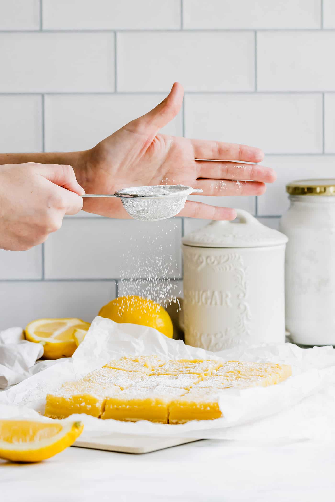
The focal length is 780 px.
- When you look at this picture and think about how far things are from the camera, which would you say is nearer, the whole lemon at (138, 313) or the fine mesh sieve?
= fine mesh sieve
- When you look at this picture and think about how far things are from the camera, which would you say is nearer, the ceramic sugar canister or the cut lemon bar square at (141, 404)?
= cut lemon bar square
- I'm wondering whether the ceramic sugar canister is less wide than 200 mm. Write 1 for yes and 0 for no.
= 1
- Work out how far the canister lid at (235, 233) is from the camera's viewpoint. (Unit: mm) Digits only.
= 810
